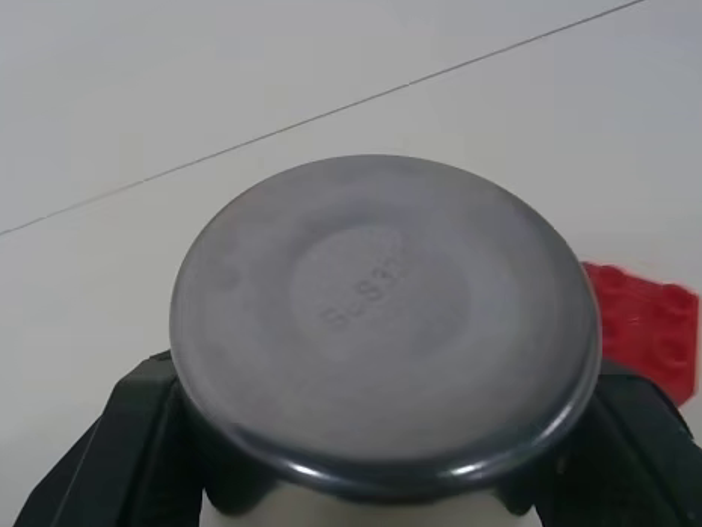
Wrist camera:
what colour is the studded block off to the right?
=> it's red
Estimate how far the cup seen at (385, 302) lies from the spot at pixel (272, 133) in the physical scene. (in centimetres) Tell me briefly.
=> I get 16.7 cm.
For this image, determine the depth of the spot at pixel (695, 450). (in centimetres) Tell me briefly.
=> Roughly 6.3 cm.
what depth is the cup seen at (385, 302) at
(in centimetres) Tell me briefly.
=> I'd estimate 6.9 cm.
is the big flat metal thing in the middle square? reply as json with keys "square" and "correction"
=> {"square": false, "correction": "the flat metal thing is round"}
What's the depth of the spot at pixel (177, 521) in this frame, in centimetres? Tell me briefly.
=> Around 6.8 cm.
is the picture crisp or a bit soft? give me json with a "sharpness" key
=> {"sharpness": "a bit soft"}
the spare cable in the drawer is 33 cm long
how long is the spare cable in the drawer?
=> the spare cable is 33 cm long.
